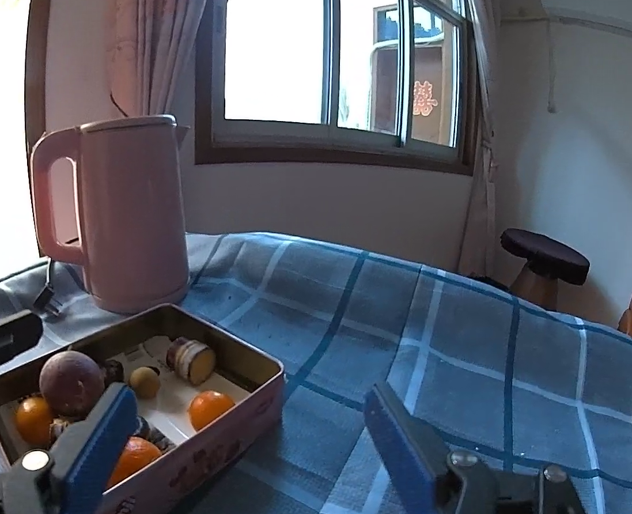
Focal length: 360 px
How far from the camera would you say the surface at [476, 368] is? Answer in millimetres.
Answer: It's 331 millimetres away.
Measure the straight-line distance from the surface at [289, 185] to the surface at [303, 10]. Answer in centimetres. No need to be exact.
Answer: Roughly 81 centimetres.
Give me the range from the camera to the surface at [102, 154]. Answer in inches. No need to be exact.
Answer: Looks like 12 inches.
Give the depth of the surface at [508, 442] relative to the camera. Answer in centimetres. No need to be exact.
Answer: Estimated at 25 centimetres.
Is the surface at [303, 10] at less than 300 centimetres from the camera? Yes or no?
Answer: Yes.
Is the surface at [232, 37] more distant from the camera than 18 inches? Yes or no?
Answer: Yes.
